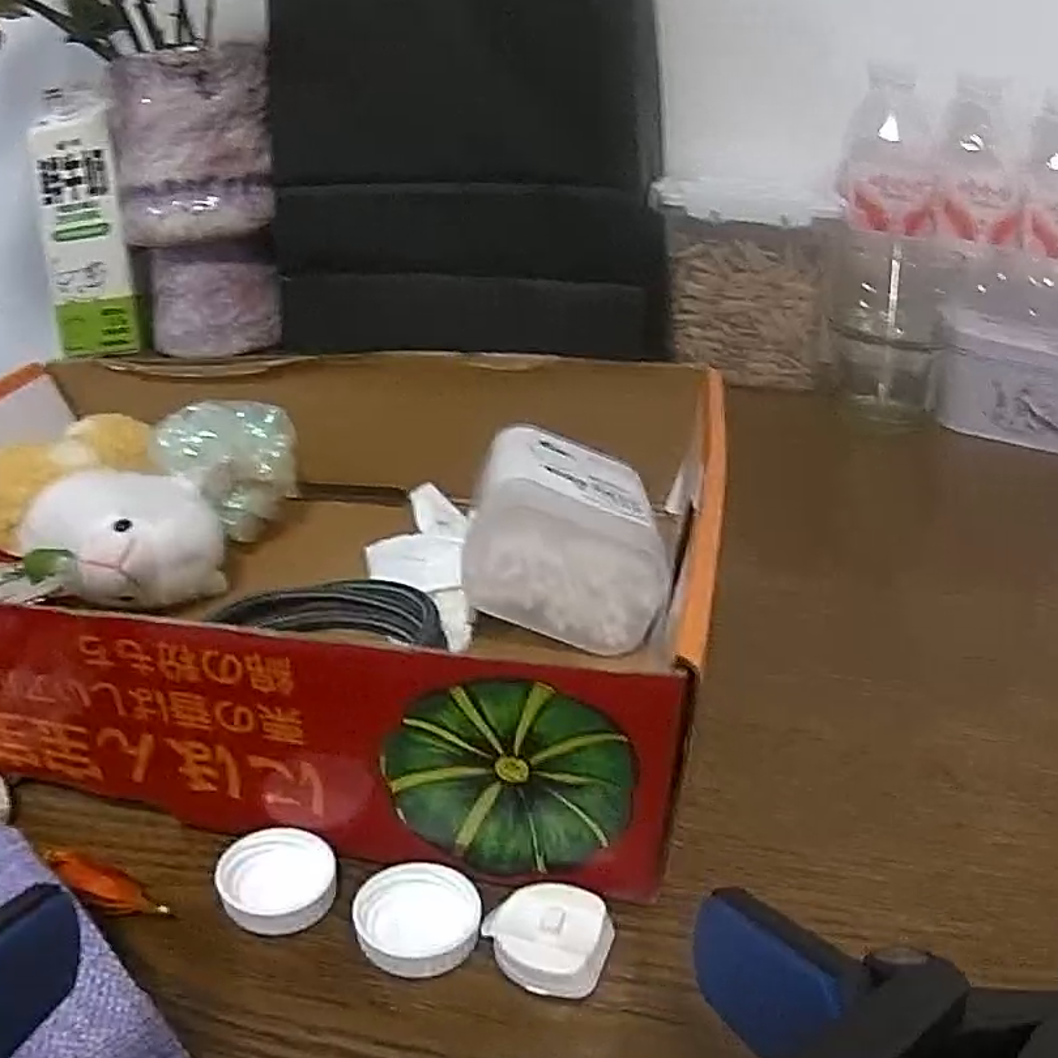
Q1. I'm wondering whether the white flip-top cap at pixel [554, 933] is less wide than 1 centimetre.
A1. no

Q2. Find the distance between the cardboard box at pixel [554, 773] and the camera.
A2. 21.4 centimetres

